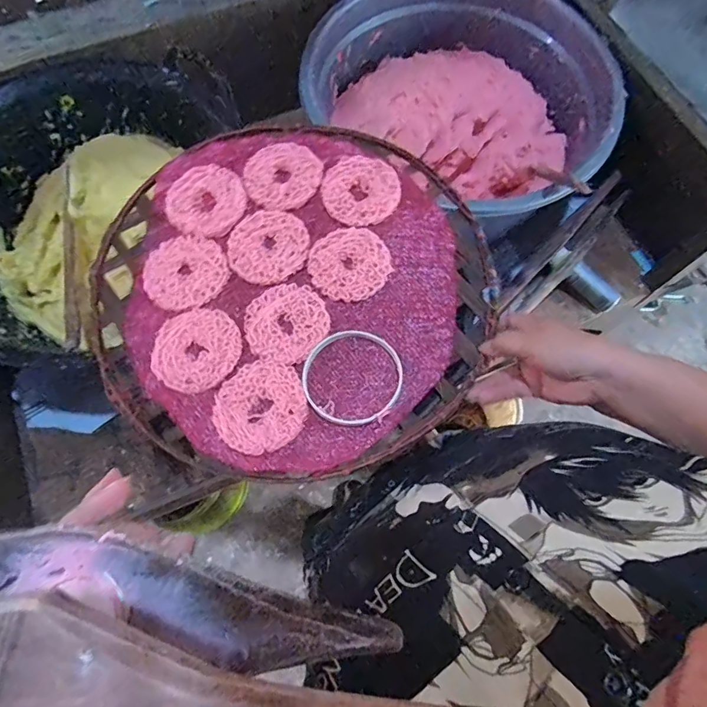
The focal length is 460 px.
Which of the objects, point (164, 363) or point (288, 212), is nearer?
point (164, 363)

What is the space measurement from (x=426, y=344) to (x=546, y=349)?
0.10 m

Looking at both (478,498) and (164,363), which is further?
(164,363)

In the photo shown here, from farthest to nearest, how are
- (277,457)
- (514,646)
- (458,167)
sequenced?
(458,167) → (277,457) → (514,646)

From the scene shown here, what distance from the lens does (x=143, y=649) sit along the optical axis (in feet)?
0.43

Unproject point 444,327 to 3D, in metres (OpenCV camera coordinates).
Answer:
(0.086, -0.025, 0.435)

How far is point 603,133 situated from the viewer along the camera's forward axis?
0.59 m

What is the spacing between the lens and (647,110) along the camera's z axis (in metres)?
0.60

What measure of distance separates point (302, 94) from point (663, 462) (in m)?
0.58

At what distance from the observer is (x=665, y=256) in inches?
25.56

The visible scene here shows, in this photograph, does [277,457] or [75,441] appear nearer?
[277,457]

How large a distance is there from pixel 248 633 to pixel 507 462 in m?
0.20

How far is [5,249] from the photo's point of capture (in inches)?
24.83

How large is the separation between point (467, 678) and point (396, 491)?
7.80 inches

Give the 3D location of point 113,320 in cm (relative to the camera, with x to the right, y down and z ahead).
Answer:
(-23.0, -3.1, 43.9)

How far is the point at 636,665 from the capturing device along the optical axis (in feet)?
0.59

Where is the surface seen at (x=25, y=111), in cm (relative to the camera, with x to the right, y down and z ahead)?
(-44.3, -32.6, 62.0)

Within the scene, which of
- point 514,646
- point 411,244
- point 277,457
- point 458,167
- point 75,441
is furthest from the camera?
point 458,167

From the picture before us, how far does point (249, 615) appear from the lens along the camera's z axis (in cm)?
19.4

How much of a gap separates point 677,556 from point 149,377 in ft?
1.31

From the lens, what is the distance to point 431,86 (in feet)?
2.27

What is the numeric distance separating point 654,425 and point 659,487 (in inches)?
5.00

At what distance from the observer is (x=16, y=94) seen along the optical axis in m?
0.61
